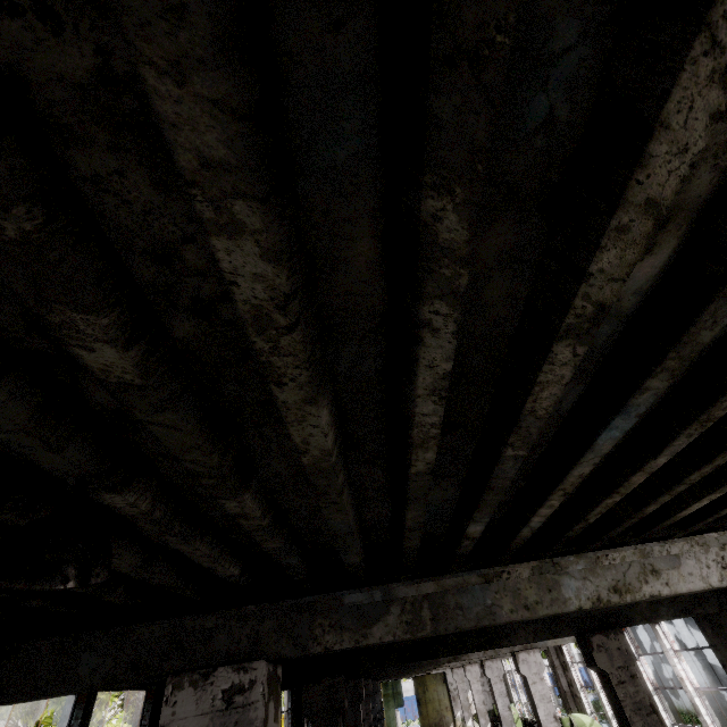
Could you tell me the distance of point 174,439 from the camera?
4.86ft

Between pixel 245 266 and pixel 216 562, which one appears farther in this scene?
pixel 216 562

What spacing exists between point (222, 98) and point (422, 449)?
1.57 meters

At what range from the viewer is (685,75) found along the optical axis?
2.45ft

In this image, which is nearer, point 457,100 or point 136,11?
point 136,11

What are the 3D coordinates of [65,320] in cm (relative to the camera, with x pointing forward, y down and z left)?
(100, -12, 82)

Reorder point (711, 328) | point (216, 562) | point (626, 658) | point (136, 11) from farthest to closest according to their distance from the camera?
point (626, 658) > point (216, 562) > point (711, 328) > point (136, 11)

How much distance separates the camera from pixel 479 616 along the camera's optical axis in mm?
3262

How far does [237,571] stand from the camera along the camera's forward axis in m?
3.09

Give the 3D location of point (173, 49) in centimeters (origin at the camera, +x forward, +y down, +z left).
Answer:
(62, -54, 33)

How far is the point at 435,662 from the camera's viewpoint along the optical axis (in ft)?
40.3

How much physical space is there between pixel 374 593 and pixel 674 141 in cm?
364

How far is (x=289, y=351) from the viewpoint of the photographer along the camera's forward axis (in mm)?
1192

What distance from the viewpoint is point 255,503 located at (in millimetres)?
2119

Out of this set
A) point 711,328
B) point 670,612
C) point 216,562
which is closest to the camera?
point 711,328

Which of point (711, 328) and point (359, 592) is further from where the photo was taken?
point (359, 592)

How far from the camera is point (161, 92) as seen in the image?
662 mm

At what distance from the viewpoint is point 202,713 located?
2.87 m

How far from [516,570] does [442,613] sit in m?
0.78

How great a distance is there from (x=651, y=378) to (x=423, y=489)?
129 cm

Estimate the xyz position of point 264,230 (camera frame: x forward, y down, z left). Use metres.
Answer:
(0.88, -0.32, 0.24)

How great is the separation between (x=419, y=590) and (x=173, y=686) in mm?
2188

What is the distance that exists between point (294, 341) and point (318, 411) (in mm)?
405
